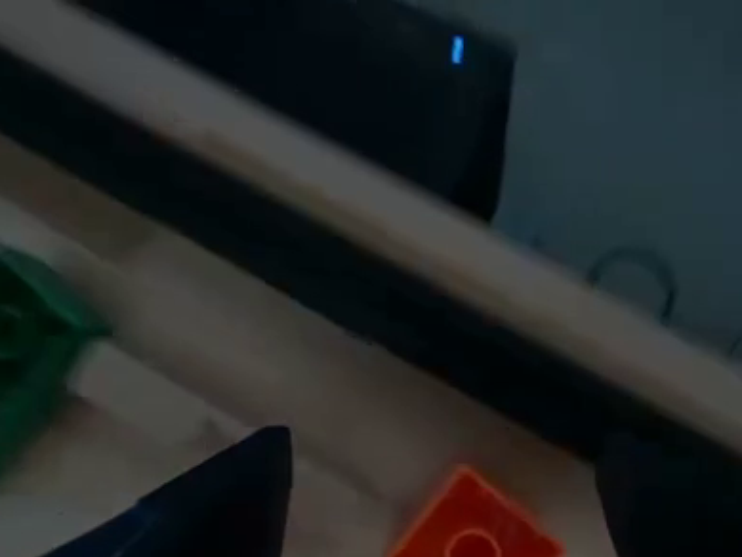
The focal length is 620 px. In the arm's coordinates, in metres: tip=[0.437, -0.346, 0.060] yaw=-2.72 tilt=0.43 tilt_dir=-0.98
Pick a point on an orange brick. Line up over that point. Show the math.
Orange brick: at (474, 556)
Going straight down, the gripper lands at: (450, 430)
Gap right in the picture ≈ 0.005 m
Gap up in the picture ≈ -0.028 m
Picture right, in the arm's axes = (cos(yaw), sin(yaw)) = (cos(-2.72), sin(-2.72)) = (-0.912, -0.409)
Picture up, in the arm's axes = (-sin(yaw), cos(yaw)) = (0.409, -0.912)
Move = gap right * picture right + gap up * picture up = 0.005 * (-0.912, -0.409) + (-0.028) * (0.409, -0.912) = (-0.016, 0.023) m
Target = tip + move = (0.437, -0.346) + (-0.016, 0.023) = (0.421, -0.323) m
Length of the move = sqrt((-0.016)^2 + 0.023^2) = 0.028 m
Lined up to begin with (within 0.02 m)? 0.028 >= 0.02, so no
